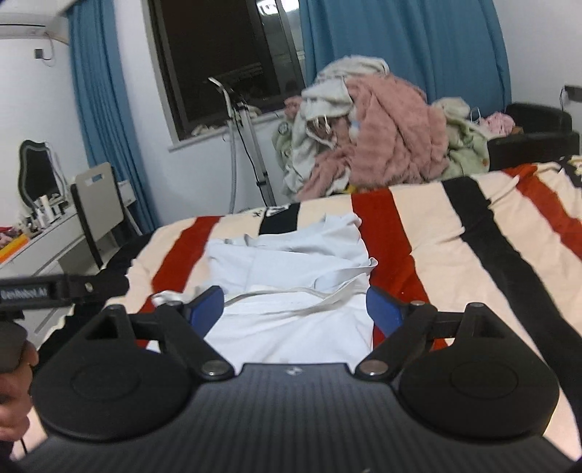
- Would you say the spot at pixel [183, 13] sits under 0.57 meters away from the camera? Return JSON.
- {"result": false}
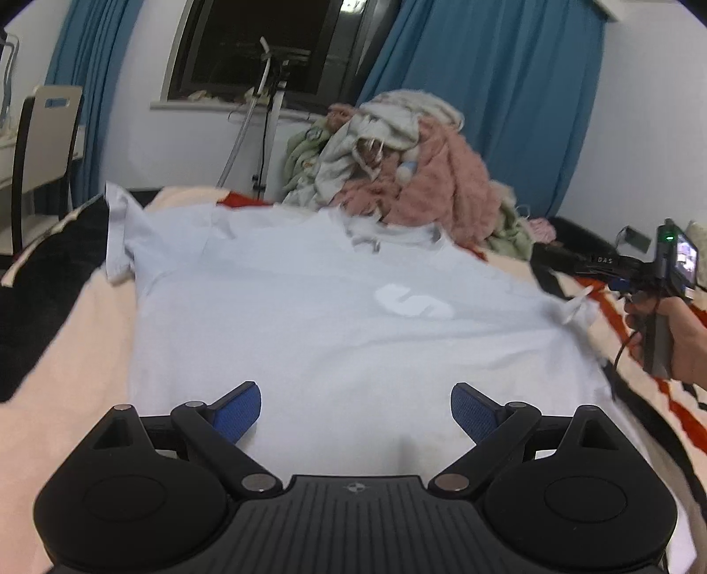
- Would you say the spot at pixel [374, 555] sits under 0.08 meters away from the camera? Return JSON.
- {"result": true}
